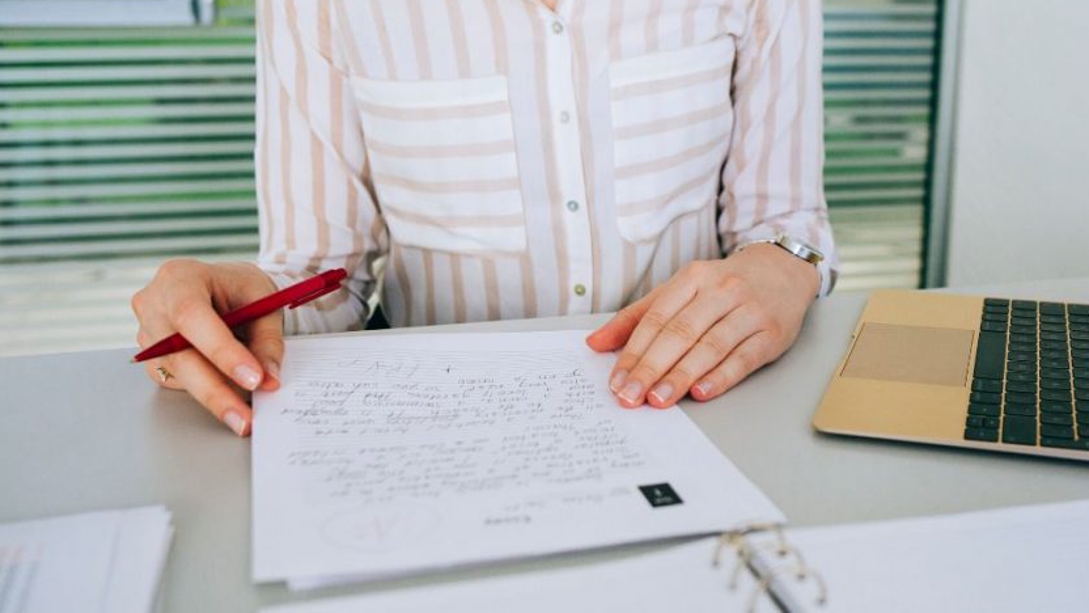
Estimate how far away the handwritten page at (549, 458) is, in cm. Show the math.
Endpoints: (249, 570), (772, 500)
True span ≈ 30.1 cm
Span in the image = √((772 - 249)² + (570 - 500)²) = 528 px
Focal length ≈ 1080 px
Distance = focal length · true span / span in the image = 1080 · 30.1 / 528 = 61.6 cm
